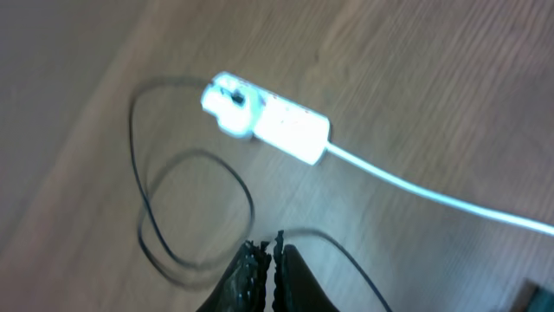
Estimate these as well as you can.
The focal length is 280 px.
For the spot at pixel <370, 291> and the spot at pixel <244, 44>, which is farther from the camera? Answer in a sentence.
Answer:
Seen from the camera, of the spot at pixel <370, 291> and the spot at pixel <244, 44> the further one is the spot at pixel <244, 44>.
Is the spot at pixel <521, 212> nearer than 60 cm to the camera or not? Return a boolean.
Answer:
True
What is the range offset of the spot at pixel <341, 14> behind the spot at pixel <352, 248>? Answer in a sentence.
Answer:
The additional distance from the camera to the spot at pixel <341, 14>, beyond the spot at pixel <352, 248>, is 6 cm.
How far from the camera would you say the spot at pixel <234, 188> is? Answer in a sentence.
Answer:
In camera coordinates, the spot at pixel <234, 188> has a depth of 43 cm.
